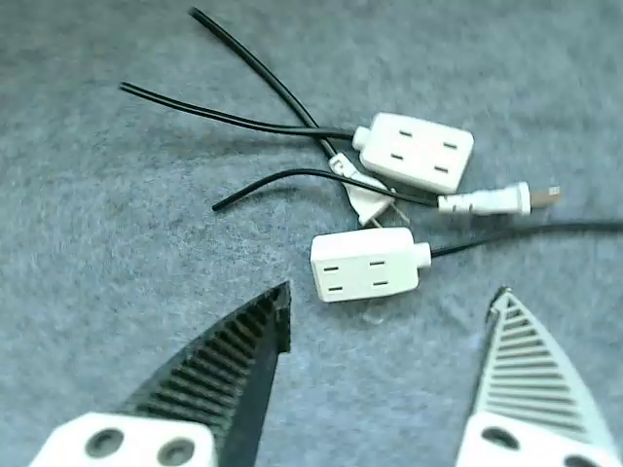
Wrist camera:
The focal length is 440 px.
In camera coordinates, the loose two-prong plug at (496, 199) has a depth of 8.7 inches.
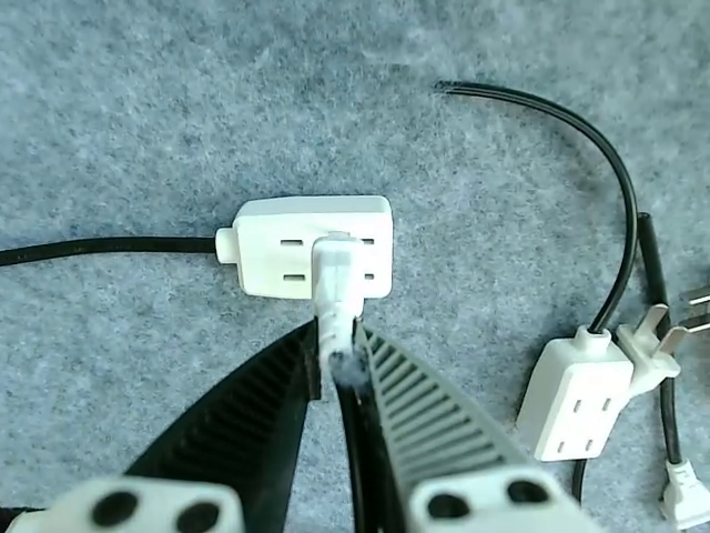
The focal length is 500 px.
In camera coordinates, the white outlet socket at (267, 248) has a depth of 6.1 inches.
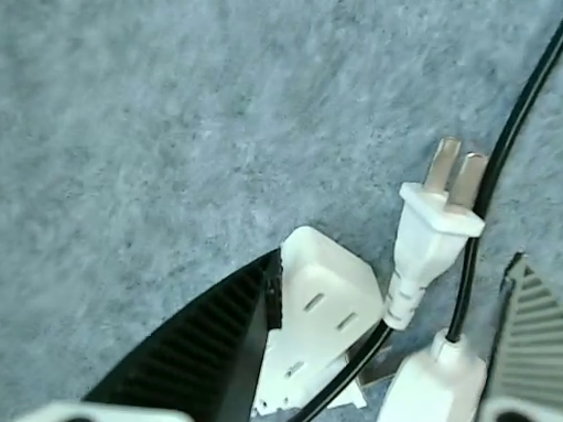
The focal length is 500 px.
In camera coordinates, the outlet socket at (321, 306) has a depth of 5.4 inches.
